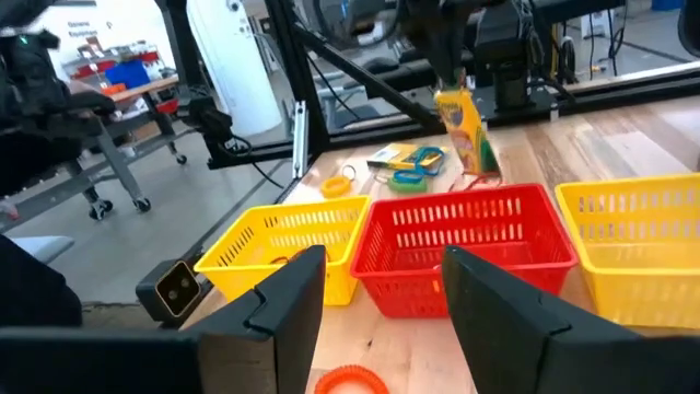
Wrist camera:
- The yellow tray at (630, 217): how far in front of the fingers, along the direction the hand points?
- Close to 16.2cm.
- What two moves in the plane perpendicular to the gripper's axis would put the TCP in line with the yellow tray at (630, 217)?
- It's 21.3cm right and 5.8cm down in the gripper's frame.
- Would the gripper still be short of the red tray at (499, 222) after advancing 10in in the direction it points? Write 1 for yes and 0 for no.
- 0
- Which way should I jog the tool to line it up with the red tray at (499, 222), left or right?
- Right, that's it.
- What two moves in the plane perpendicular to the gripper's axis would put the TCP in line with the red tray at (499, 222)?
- The alignment correction needed for the red tray at (499, 222) in the gripper frame is 12.6cm right and 8.0cm down.
